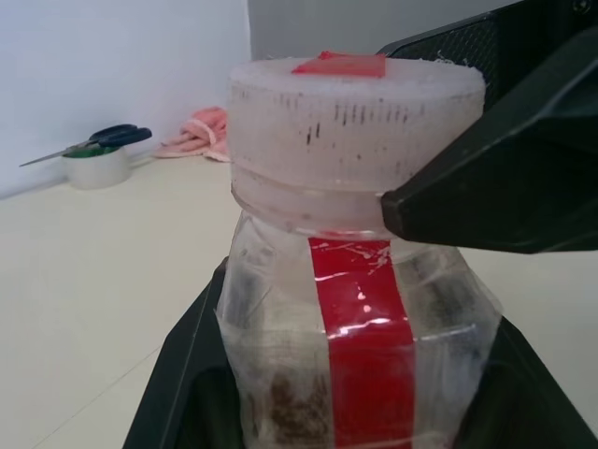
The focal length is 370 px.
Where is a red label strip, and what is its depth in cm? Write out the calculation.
Pixel: (361, 345)
Endpoints: (329, 347), (412, 337)
Span in the image = sqrt((412 - 329)^2 + (347 - 337)^2) = 84 px
Real span ≈ 1.3 cm
Depth = focal length * real span / span in the image = 370 * 1.3 / 84 = 5.7 cm
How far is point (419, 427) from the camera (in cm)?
6.0
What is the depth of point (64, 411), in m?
0.223
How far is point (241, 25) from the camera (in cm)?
77.7
